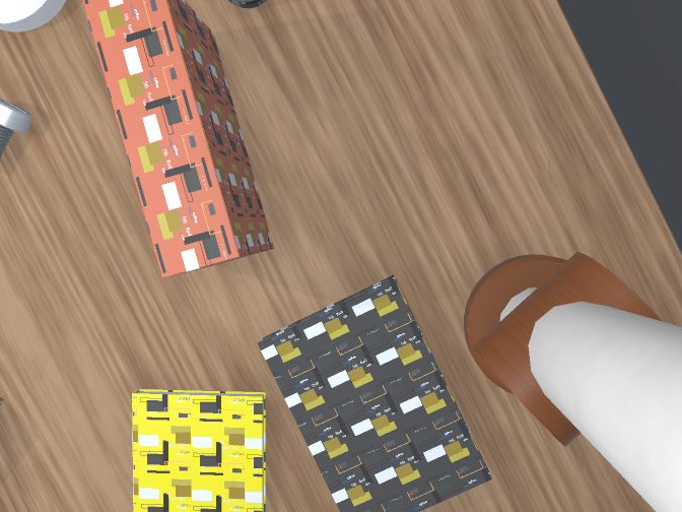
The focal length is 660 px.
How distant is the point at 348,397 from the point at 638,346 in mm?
355

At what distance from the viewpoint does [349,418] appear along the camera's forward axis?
0.615m

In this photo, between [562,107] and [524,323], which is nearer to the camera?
[524,323]

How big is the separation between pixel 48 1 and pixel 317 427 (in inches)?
18.60

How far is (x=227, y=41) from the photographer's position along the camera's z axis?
2.073 feet

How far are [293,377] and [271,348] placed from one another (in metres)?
0.034

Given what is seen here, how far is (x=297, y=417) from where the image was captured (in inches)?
24.34

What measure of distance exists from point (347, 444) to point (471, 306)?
0.569 feet

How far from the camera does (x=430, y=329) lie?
0.634 meters

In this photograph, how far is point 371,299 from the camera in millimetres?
608

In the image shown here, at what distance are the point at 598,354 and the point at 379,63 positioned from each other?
388mm

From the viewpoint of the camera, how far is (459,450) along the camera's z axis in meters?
0.611

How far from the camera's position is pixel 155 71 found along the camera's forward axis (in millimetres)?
480

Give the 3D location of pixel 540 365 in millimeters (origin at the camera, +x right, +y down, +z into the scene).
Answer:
(130, 71, 429)

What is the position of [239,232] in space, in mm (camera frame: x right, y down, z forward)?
(-78, -18, 503)

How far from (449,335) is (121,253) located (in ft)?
1.089

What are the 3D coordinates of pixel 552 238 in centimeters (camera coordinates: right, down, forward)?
(19.9, -1.7, 62.3)

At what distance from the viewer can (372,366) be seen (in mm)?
612

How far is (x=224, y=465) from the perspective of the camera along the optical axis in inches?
25.02
